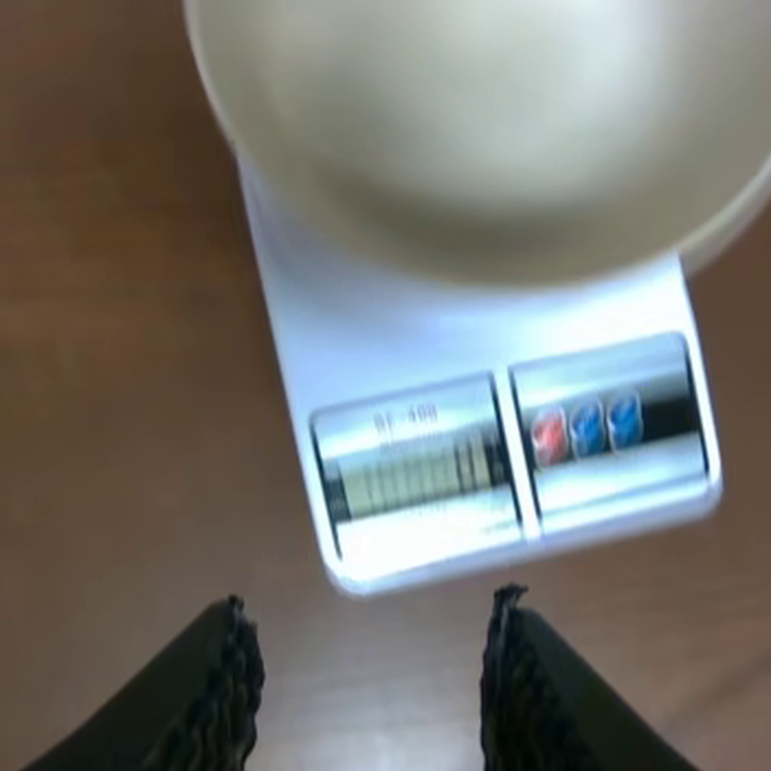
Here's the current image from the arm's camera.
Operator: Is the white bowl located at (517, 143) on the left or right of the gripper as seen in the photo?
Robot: Right!
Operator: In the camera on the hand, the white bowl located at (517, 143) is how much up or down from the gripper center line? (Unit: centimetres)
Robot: A correction of 4.3 centimeters up.
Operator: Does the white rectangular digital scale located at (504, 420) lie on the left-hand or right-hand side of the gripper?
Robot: Should be right.
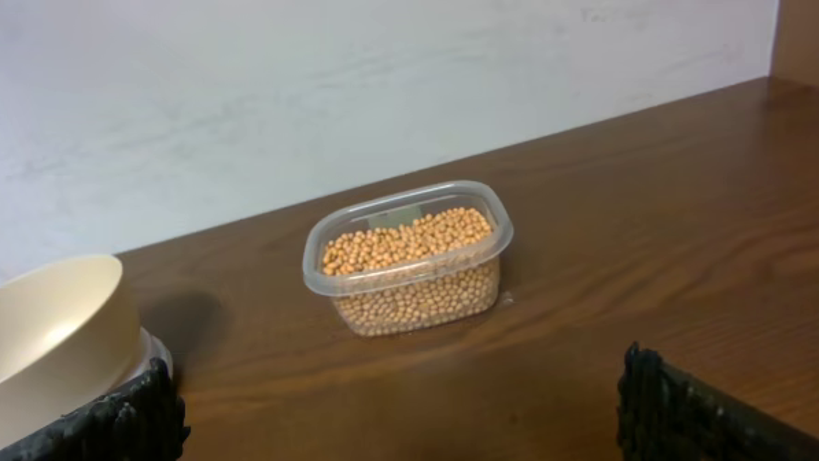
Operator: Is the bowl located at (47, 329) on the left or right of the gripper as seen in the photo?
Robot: Left!
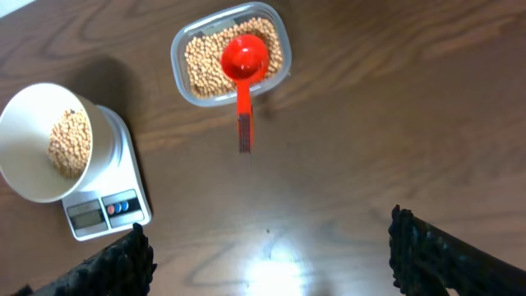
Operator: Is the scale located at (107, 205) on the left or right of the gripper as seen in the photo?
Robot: Left!
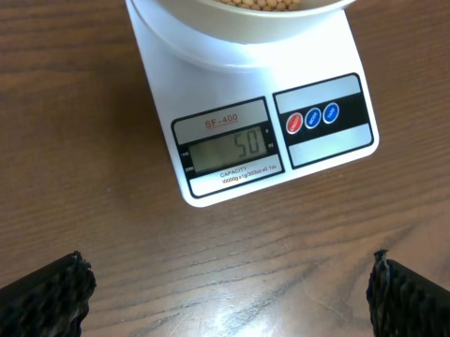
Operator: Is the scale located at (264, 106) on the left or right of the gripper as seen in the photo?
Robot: Right!
